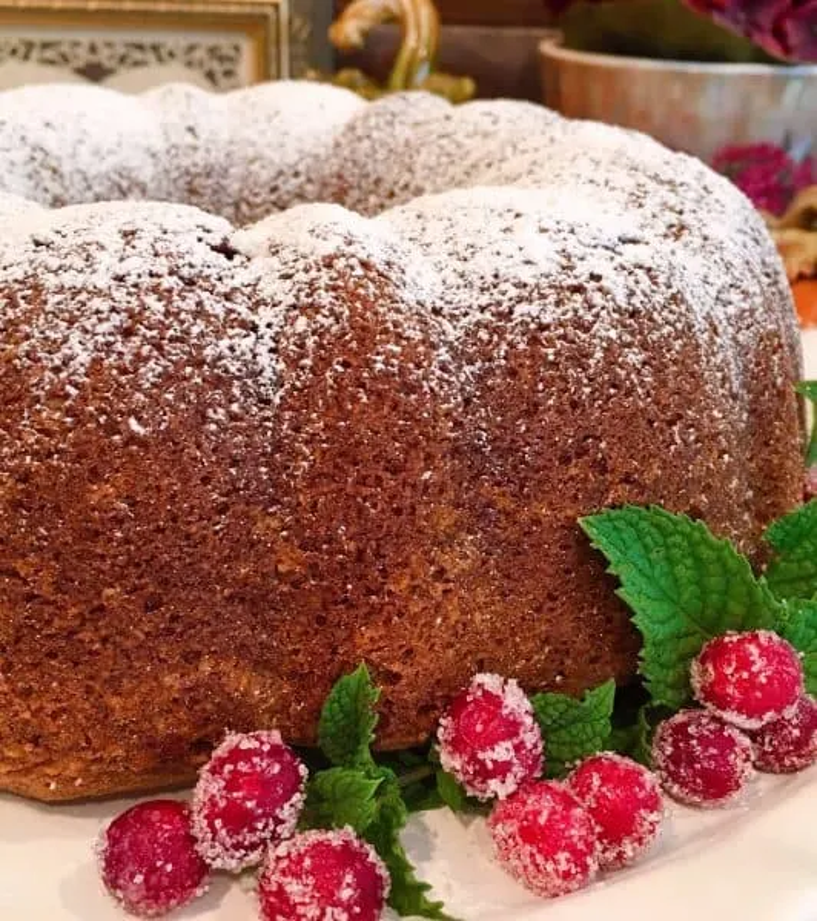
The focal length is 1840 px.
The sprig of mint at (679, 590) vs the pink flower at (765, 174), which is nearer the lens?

The sprig of mint is closer.

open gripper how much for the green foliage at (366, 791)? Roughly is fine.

roughly 0.02 metres

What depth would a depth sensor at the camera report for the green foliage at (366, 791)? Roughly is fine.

Its depth is about 0.27 metres.

